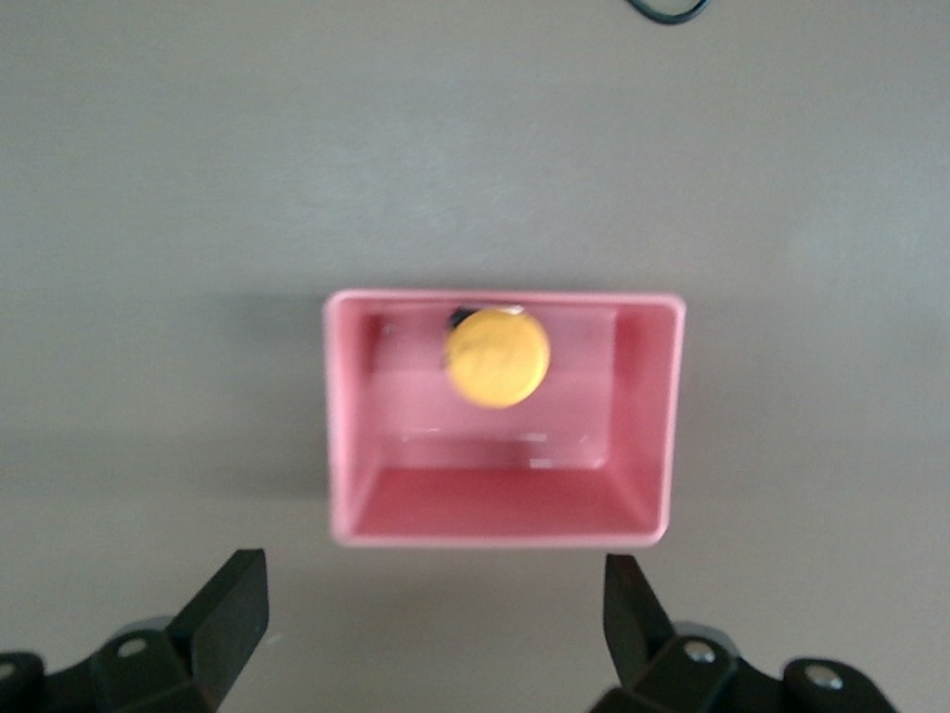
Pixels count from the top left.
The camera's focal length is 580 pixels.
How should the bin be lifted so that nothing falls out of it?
Keep it level
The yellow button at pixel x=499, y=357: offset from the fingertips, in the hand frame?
right: 0.019 meters, up: 0.053 meters, forward: 0.067 meters
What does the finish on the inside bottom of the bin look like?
Shiny, with small pale glints
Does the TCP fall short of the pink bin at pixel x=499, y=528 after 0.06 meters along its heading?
yes
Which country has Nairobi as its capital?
Nairobi is the capital of Kenya.
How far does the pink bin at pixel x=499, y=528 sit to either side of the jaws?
right: 0.021 meters
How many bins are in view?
There is one bin in view.
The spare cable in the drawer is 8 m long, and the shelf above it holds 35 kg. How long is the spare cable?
The spare cable is 8 m long.
